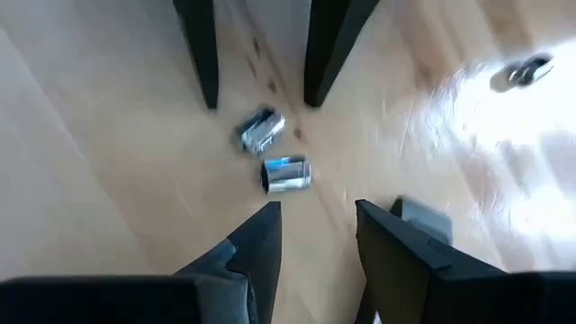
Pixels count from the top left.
Guess how far the spot at x=122, y=88 is from the lens.
Depth: 121 millimetres.
What's the distance from my viewpoint to the spot at x=156, y=58?
127 millimetres.
Who is nearer to the camera, the spot at x=196, y=67 or the spot at x=396, y=78?
the spot at x=196, y=67
How long would a straight line from the spot at x=396, y=78 to the spot at x=196, y=67 be?
It's about 120 millimetres.
